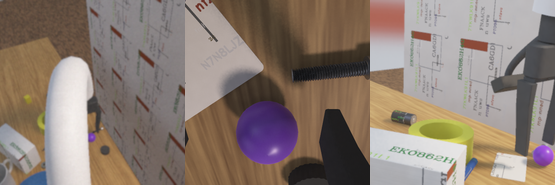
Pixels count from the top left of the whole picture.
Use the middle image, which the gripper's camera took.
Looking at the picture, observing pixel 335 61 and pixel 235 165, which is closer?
pixel 335 61

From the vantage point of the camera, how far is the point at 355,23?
11.1cm

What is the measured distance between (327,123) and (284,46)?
0.046m

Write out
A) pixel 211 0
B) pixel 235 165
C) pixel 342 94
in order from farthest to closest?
pixel 235 165
pixel 342 94
pixel 211 0

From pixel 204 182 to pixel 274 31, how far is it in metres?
0.134

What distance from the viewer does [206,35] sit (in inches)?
4.40

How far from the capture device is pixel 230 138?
0.151 meters

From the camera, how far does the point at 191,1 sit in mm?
103

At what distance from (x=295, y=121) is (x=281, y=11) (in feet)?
0.188

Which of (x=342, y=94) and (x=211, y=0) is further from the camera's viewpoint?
(x=342, y=94)

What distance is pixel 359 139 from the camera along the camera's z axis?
0.154 m

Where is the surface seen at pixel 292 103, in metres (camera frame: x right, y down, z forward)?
(0.009, 0.006, 0.136)

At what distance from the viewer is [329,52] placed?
0.391 ft

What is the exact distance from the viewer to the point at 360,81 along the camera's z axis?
129mm

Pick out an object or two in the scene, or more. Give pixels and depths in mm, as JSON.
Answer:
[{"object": "card", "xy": [194, 58], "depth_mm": 118}, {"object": "ball", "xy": [266, 132], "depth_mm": 108}, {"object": "bolt", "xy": [364, 68], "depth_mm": 114}]

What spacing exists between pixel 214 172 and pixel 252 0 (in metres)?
0.130

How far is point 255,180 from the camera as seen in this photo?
17.6 centimetres

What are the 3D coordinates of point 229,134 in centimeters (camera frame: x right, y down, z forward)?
(-3.2, 2.8, 14.9)
